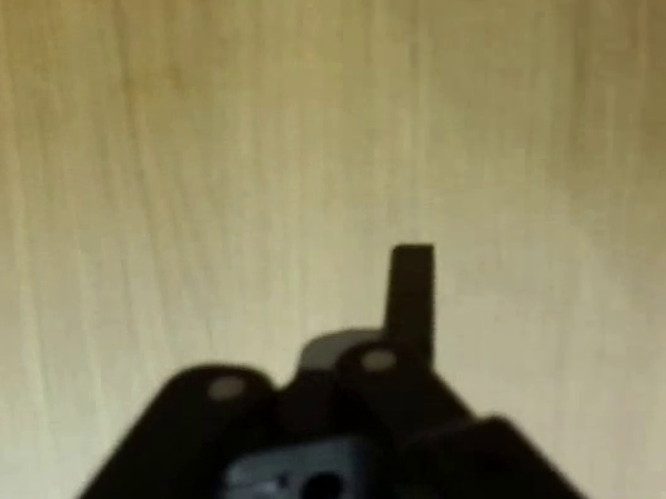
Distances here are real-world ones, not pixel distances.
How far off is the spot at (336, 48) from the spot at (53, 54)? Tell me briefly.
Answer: About 9.0cm, straight-line.
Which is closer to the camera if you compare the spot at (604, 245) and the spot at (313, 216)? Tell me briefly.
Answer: the spot at (604, 245)
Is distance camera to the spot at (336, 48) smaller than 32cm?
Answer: yep
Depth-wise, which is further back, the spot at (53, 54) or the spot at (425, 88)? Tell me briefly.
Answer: Probably the spot at (53, 54).
